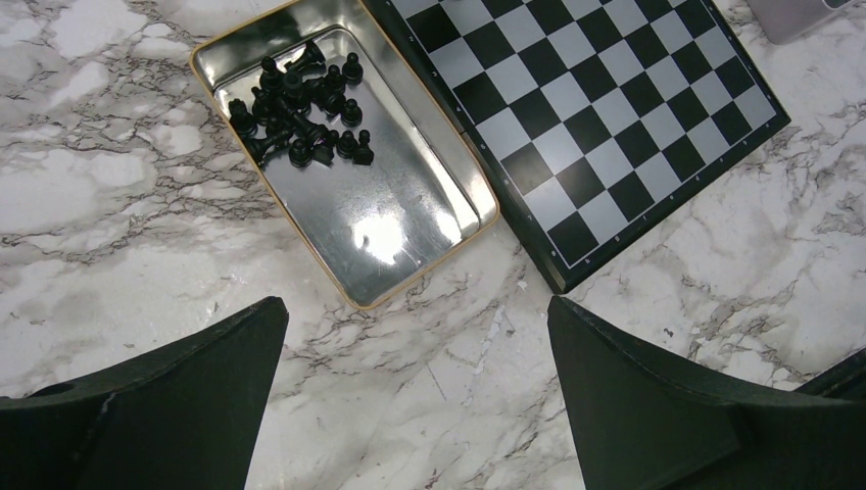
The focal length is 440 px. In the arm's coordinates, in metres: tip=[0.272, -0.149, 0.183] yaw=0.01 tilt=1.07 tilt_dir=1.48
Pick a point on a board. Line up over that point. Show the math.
Board: at (606, 96)
Going straight down, the gripper lands at: (378, 321)
Gap right in the image ≈ 0.178 m
Gap up in the image ≈ 0.180 m
Image right, in the arm's axes = (cos(yaw), sin(yaw)) = (cos(0.01), sin(0.01)) = (1.000, 0.010)
Image up, in the arm's axes = (-sin(yaw), cos(yaw)) = (-0.010, 1.000)
Move = gap right · image right + gap up · image up = 0.178 · (1.000, 0.010) + 0.180 · (-0.010, 1.000) = (0.176, 0.182) m
New position = tip + move = (0.272, -0.149) + (0.176, 0.182) = (0.448, 0.033) m
Length of the move = √(0.176² + 0.182²) = 0.253 m
Lined up before moving (within 0.02 m)? 0.253 ≥ 0.02, so no
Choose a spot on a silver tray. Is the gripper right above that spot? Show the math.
Silver tray: at (383, 216)
Going straight down, the gripper lands at: (378, 321)
Gap right in the image ≈ 0.002 m
Gap up in the image ≈ 0.075 m
Image right, in the arm's axes = (cos(yaw), sin(yaw)) = (cos(0.01), sin(0.01)) = (1.000, 0.010)
Image up, in the arm's axes = (-sin(yaw), cos(yaw)) = (-0.010, 1.000)
Move = gap right · image right + gap up · image up = 0.002 · (1.000, 0.010) + 0.075 · (-0.010, 1.000) = (0.001, 0.075) m
New position = tip + move = (0.272, -0.149) + (0.001, 0.075) = (0.273, -0.074) m
Length of the move = √(0.001² + 0.075²) = 0.075 m
Lined up (within 0.02 m)? 0.075 ≥ 0.02, so no
